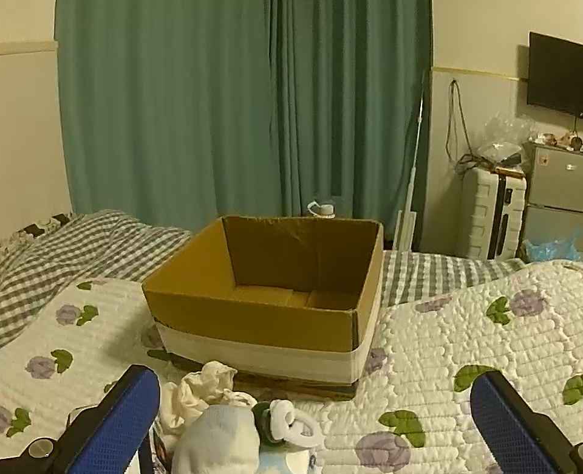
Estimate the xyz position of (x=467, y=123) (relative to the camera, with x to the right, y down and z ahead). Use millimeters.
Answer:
(983, -661, 1893)

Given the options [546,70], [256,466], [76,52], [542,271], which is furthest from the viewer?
[546,70]

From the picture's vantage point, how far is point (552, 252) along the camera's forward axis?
132.9cm

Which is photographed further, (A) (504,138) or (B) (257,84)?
(B) (257,84)

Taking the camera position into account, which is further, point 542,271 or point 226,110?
point 226,110

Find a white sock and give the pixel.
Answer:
(223, 467)

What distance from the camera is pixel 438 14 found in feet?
5.767

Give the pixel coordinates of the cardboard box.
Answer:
[268,303]

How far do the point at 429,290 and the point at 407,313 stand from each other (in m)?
0.065

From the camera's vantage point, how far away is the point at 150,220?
131.8cm

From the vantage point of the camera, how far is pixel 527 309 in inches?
13.84

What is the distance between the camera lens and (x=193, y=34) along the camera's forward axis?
135.8cm

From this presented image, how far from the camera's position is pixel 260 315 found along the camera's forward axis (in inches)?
12.51

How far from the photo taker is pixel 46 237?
0.723 meters

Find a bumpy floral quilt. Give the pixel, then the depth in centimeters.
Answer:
[429,471], 25.9 centimeters

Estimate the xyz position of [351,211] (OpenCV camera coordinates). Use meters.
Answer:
(0.376, -0.161, 2.351)

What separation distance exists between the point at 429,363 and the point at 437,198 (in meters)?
1.918

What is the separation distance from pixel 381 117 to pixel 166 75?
132.7 cm

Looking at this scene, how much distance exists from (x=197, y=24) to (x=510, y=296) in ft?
5.019

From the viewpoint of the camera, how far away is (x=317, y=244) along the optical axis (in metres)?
0.481
